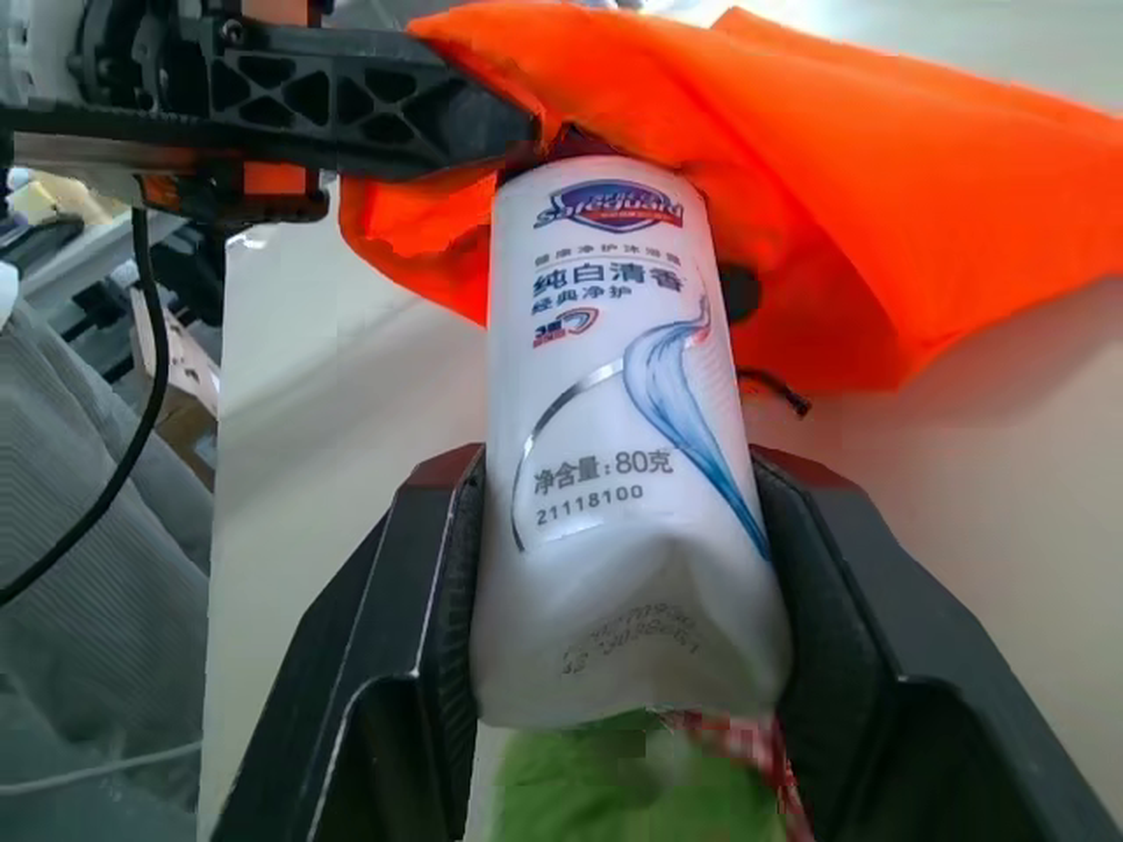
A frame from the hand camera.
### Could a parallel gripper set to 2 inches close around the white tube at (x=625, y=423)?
yes

